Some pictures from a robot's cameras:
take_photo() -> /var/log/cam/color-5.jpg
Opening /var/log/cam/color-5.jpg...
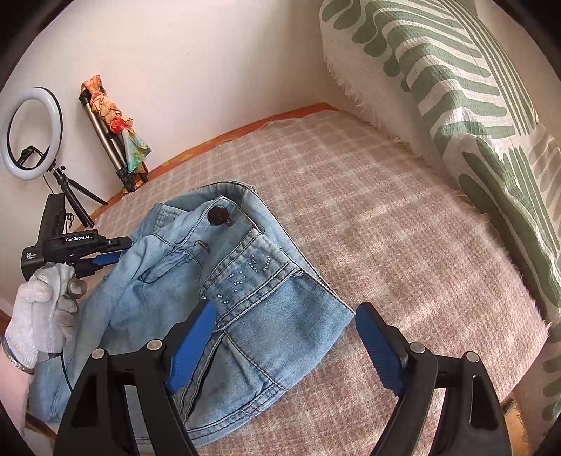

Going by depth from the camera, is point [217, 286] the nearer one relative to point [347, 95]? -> yes
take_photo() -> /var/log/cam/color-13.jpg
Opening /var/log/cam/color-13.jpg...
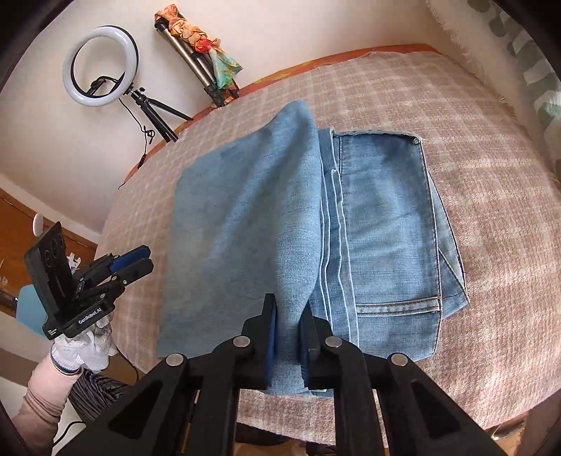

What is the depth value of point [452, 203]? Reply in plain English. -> 144 mm, roughly.
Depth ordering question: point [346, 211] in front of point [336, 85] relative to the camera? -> yes
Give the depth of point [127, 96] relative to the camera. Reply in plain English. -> I'd estimate 419 mm.
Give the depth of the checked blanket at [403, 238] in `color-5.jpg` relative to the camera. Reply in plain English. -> Roughly 193 mm.
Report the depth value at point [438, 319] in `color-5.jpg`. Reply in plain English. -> Somewhere near 139 mm.
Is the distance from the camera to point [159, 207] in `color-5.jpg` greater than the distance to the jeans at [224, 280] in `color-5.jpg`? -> yes
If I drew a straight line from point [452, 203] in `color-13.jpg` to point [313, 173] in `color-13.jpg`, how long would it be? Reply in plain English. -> 128 mm
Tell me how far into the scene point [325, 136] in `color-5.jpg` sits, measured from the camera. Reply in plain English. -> Around 343 mm.
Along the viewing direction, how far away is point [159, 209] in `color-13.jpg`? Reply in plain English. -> Estimated at 371 mm.
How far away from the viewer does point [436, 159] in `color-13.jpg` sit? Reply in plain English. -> It's about 164 mm away.
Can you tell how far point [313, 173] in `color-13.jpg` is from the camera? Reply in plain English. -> Around 146 mm.
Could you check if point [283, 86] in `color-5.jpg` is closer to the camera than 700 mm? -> yes
